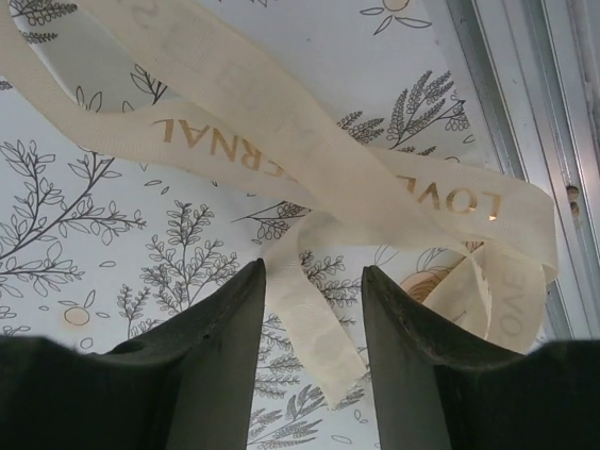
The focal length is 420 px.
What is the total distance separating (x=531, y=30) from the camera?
14.9cm

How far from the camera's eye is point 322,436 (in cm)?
21.4

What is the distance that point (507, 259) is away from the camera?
0.152 m

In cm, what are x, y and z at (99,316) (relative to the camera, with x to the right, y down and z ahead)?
(-7.8, 3.6, 16.6)

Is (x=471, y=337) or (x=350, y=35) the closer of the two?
(x=471, y=337)

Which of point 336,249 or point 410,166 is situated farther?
point 336,249

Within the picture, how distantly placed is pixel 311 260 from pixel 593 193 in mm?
145

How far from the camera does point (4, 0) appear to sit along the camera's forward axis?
114mm

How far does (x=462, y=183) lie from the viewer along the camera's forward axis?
0.437ft

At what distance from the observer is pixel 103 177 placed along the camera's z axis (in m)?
0.140

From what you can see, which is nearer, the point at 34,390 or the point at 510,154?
the point at 34,390

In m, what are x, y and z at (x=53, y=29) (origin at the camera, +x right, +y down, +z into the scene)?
(-0.069, -0.055, 0.118)

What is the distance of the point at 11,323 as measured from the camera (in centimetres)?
16.4

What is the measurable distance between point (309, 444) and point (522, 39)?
0.208 meters

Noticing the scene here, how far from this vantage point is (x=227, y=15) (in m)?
0.120

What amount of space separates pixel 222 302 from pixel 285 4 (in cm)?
8.6

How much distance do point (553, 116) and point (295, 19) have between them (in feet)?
0.396
